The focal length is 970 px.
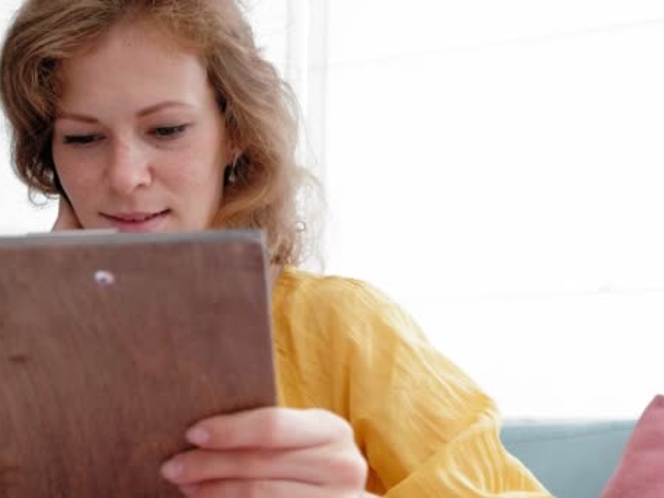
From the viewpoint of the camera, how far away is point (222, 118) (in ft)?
4.61

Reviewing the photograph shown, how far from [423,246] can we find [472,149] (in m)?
0.27

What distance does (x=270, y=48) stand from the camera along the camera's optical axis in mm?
2564

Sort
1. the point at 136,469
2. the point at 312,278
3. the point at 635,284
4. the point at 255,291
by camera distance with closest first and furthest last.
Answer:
1. the point at 255,291
2. the point at 136,469
3. the point at 312,278
4. the point at 635,284

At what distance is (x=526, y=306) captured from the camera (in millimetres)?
2286

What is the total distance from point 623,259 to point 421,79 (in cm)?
66

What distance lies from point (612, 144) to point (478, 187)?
320mm

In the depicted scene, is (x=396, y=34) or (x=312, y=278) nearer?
(x=312, y=278)

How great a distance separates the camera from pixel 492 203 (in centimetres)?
229

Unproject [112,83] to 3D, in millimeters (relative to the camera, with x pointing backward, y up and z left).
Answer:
(-1248, 214, 284)

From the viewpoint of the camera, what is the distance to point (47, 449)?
2.30 feet

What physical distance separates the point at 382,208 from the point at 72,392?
5.90ft

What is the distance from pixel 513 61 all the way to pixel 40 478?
1796mm

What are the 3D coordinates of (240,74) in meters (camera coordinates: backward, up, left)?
(-1.39, 0.25, 0.13)

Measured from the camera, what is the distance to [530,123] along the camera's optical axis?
225 centimetres

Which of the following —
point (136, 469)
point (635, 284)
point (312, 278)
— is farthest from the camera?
point (635, 284)

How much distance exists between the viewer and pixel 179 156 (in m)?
1.29

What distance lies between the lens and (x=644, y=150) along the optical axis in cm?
212

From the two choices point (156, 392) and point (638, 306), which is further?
point (638, 306)

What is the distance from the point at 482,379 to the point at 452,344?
0.12 m

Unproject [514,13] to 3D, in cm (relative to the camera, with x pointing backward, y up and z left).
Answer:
(-230, 55, -43)

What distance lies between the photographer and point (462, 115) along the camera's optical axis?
7.66ft
